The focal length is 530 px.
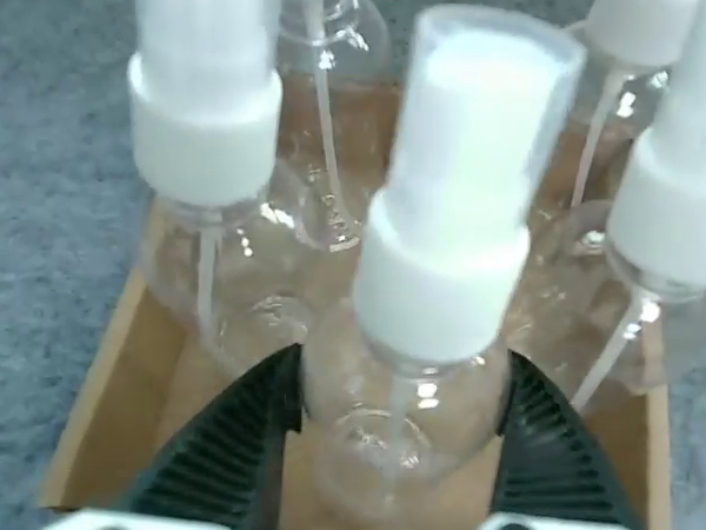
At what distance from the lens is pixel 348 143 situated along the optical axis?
0.21 metres

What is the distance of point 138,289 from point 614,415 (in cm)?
14.7

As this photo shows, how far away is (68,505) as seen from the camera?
134 millimetres

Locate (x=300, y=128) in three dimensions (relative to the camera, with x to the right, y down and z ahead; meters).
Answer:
(-0.021, -0.054, 0.211)

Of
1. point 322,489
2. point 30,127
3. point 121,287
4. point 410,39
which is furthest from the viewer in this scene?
point 410,39

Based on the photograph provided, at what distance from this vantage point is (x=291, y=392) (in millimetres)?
110

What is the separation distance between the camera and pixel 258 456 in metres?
0.09

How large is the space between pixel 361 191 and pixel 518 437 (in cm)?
12.8

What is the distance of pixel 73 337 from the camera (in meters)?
0.19

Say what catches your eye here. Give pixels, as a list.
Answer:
- clear bottle (408, 428)

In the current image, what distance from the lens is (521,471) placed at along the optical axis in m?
0.09

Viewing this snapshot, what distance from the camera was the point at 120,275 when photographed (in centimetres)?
19.5

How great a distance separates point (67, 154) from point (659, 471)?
0.751 ft

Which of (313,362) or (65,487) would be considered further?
(65,487)

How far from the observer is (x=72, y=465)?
137 mm

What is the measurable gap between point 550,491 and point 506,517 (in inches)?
0.40

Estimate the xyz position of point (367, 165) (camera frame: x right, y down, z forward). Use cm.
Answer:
(0.6, -4.0, 21.1)

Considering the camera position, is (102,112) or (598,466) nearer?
(598,466)
